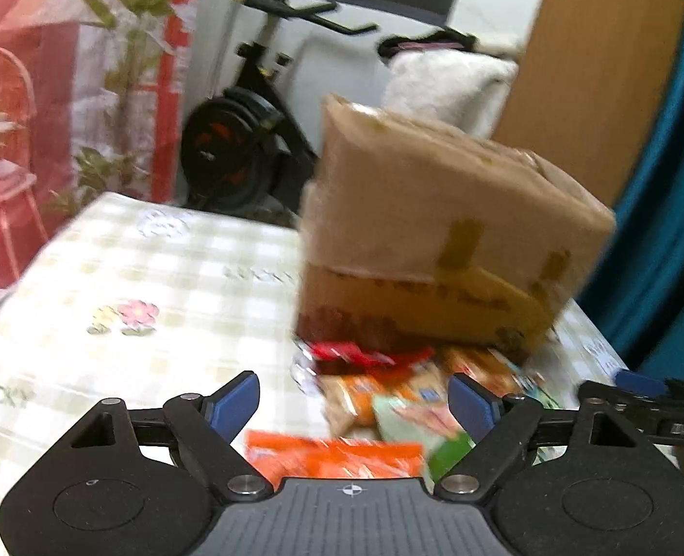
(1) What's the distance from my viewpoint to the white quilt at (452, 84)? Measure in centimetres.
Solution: 66.8 cm
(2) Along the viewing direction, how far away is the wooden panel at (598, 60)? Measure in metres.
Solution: 0.443 m
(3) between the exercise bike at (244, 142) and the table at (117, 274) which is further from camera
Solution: the exercise bike
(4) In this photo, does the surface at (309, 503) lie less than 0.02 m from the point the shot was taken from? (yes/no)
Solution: no
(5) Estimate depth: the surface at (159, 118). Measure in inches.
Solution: 31.9 in
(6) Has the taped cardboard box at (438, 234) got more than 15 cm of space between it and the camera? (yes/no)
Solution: yes
